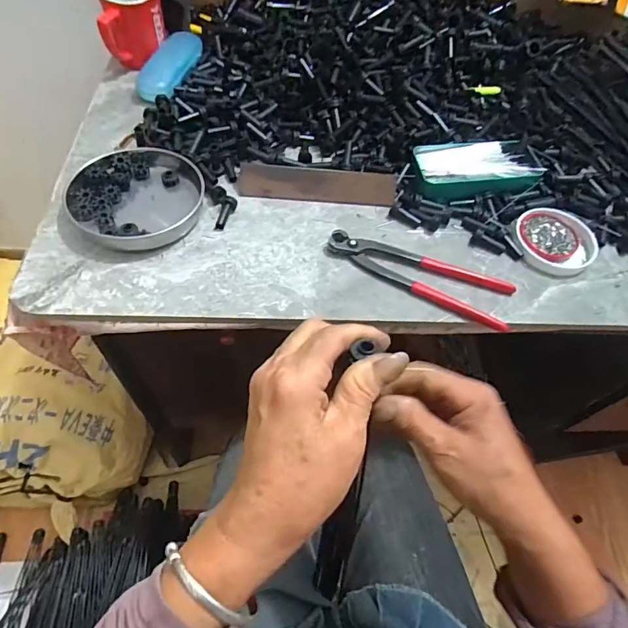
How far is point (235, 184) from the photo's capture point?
1.743ft

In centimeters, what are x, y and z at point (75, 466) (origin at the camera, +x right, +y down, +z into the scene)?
(-48.0, 30.6, 89.1)

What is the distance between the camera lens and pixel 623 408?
1243mm

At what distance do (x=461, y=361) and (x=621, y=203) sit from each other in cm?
78.5

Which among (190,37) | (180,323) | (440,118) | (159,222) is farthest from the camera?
(190,37)

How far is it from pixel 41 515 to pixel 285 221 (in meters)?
0.965

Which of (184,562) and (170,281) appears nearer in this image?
(184,562)

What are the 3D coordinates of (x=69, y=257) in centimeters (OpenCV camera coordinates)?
(-25.1, -5.8, 45.5)

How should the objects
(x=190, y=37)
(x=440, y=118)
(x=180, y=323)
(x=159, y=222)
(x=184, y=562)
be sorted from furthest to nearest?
(x=190, y=37) > (x=440, y=118) > (x=159, y=222) > (x=180, y=323) > (x=184, y=562)

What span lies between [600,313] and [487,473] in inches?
12.07

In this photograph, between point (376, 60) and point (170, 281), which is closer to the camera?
point (170, 281)

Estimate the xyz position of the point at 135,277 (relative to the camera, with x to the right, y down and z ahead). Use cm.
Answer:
(-18.0, -3.7, 44.6)

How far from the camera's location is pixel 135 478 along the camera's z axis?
3.260ft

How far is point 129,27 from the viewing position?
0.609m

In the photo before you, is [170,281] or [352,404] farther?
[170,281]

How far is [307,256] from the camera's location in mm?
478

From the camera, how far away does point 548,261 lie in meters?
0.494

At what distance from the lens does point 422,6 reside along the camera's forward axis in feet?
2.271

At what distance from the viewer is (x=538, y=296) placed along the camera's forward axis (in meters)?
0.478

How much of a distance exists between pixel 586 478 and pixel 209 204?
47.56 inches

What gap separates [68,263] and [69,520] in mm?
710

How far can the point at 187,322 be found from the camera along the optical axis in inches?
17.02

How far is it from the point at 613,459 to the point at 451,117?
1.206 meters
